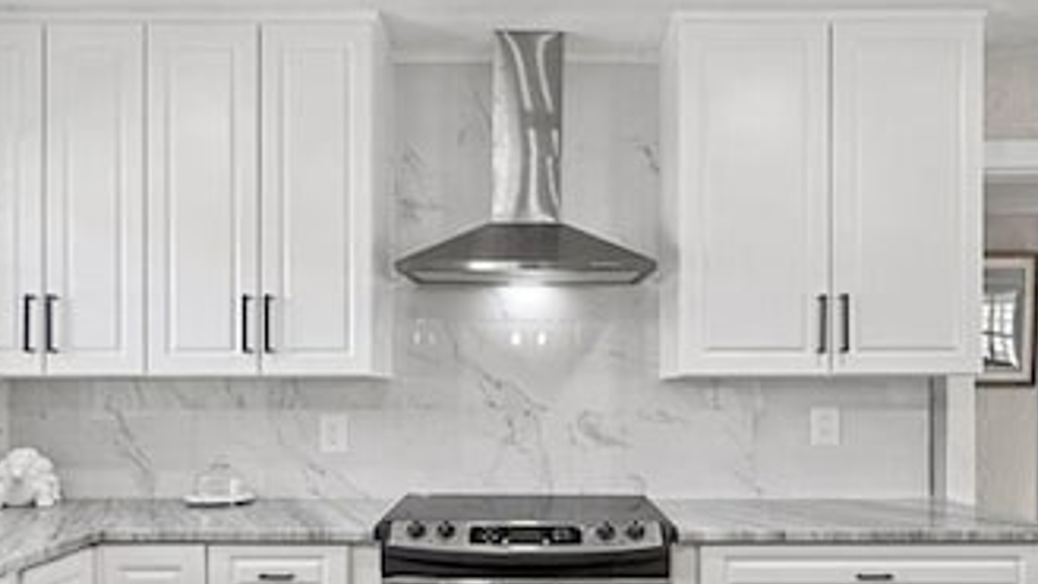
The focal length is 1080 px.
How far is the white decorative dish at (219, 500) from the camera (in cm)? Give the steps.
Edge pixels: (184, 501), (254, 499)
Actual span ≈ 22.6 cm
Span in the image = √((254 − 184)² + (501 − 499)²) = 70 px
Distance = focal length × actual span ÷ span in the image = 1080 × 22.6 ÷ 70 = 348.7 cm
